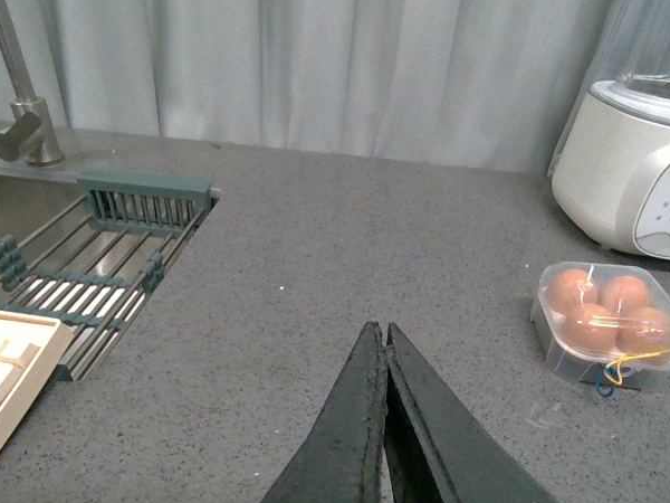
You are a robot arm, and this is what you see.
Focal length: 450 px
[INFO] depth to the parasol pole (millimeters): No parasol pole in this image
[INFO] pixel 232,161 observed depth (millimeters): 714
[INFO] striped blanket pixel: Striped blanket not visible
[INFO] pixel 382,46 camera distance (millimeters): 661
